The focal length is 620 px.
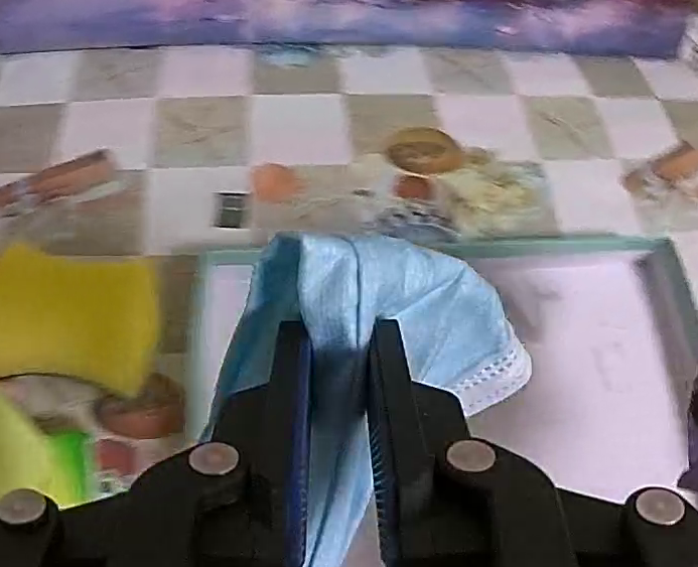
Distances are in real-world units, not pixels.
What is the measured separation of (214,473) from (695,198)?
45.3 centimetres

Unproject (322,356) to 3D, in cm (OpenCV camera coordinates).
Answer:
(-0.5, 1.4, 12.2)

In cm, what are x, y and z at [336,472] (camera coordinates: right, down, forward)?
(-0.2, 3.9, 12.2)

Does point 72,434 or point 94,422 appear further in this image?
point 94,422

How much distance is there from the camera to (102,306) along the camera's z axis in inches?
11.93

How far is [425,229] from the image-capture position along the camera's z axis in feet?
1.260

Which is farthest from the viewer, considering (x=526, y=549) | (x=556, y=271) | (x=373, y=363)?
(x=556, y=271)

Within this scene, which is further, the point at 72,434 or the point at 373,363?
the point at 72,434

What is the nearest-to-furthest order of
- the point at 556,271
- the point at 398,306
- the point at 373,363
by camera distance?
the point at 373,363
the point at 398,306
the point at 556,271

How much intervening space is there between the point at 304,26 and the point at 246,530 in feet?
1.383

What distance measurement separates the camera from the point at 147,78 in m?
0.415

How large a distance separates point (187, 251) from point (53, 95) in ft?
0.559

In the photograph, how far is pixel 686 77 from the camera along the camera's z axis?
477 millimetres

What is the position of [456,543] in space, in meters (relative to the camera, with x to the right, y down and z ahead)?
(0.013, 0.033, 0.072)

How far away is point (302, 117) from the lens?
412mm

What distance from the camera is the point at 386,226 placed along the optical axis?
0.382 meters

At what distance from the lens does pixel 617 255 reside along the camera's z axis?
377mm

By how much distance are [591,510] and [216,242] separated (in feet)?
1.030

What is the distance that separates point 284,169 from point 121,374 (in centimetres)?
17.1

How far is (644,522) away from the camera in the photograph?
6.8cm

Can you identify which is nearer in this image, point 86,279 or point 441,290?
point 441,290

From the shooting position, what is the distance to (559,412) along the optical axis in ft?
1.109

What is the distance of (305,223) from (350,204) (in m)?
0.031
